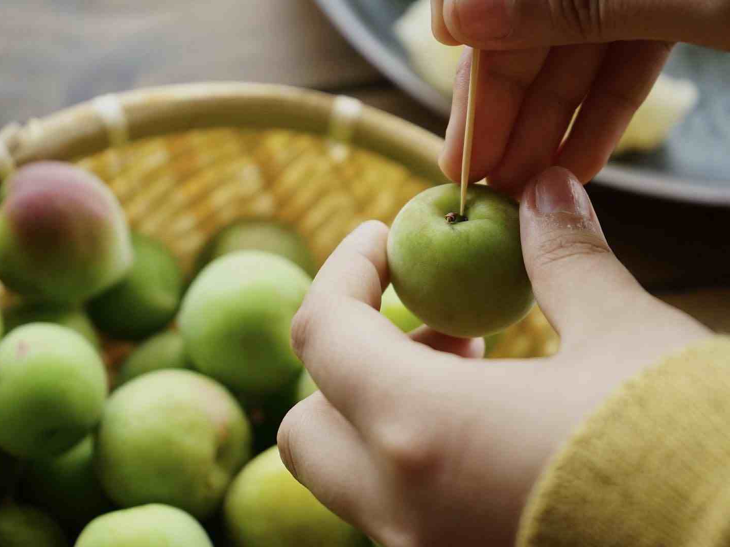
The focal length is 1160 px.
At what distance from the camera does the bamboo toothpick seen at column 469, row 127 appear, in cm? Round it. I'd estimate 32 cm.
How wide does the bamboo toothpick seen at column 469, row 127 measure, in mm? Approximately 2 mm.
